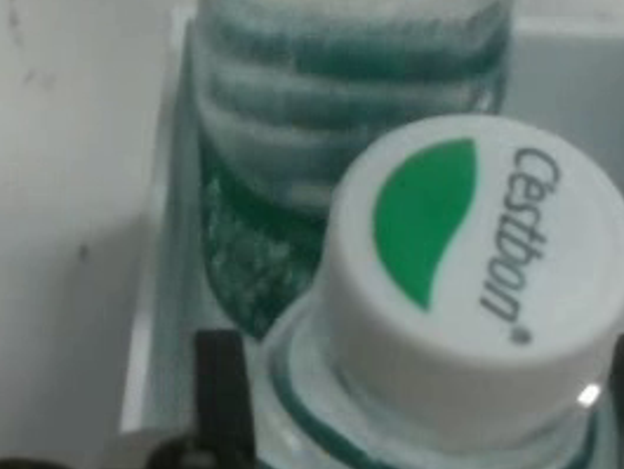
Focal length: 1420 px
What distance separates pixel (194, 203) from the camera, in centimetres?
about 32.6 cm

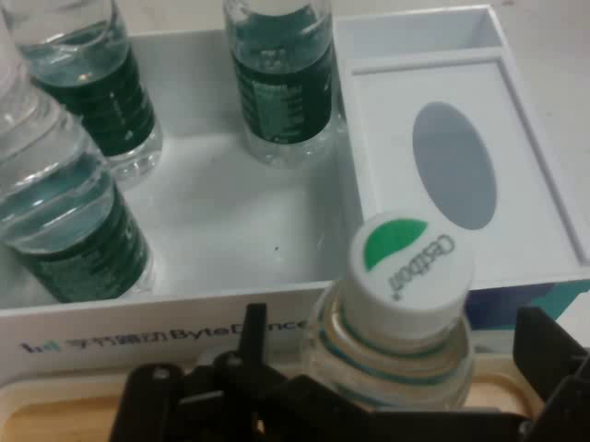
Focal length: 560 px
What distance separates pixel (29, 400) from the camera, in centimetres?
about 31.2 cm

